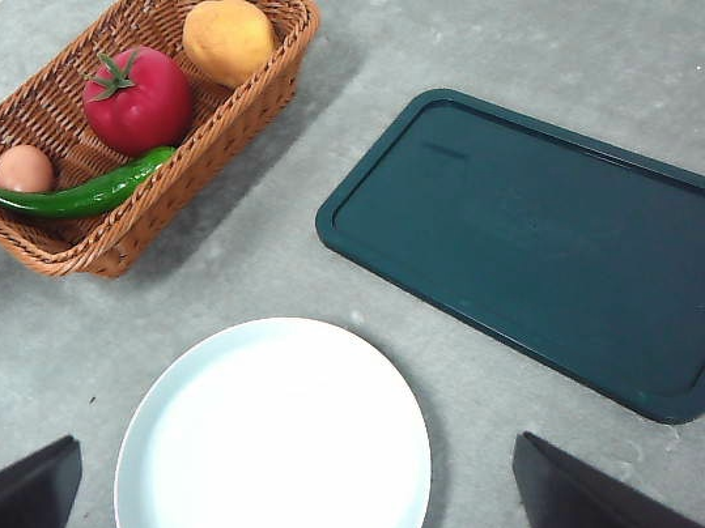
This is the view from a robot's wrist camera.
| gripper approach distance the wicker basket at (200, 145) | 31.9 centimetres. |
| the egg at (24, 169) vertical offset from gripper line, gripper frame | Up: 0.8 centimetres. |
| distance from fingertips to the dark rectangular tray at (521, 241) | 30.9 centimetres. |
| offset from gripper axis to the orange fruit at (228, 38) | Left: 5.2 centimetres, then up: 10.3 centimetres. |
| Fingers up or down in cam image for the white plate at (272, 471) | Down. |
| gripper approach distance the tomato at (139, 99) | 35.9 centimetres. |
| the green chili pepper at (72, 196) lateral displacement from the jaws | Left: 17.1 centimetres. |
